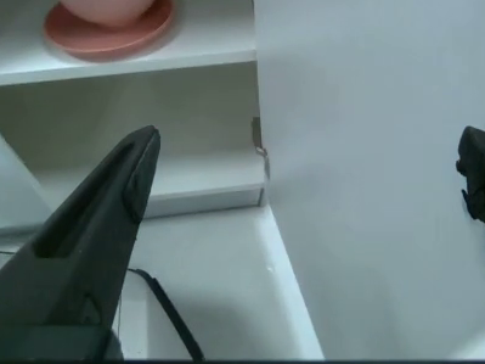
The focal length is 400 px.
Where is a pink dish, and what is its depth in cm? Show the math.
Pixel: (94, 43)
Opposite edges: (46, 37), (171, 19)
Apparent span = √((171 - 46)² + (37 - 19)²) = 126 px
True span ≈ 15.6 cm
Distance = focal length × true span / apparent span = 400 × 15.6 / 126 = 49.5 cm
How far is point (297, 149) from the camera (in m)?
0.46
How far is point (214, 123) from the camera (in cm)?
76.9
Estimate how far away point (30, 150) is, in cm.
74.7
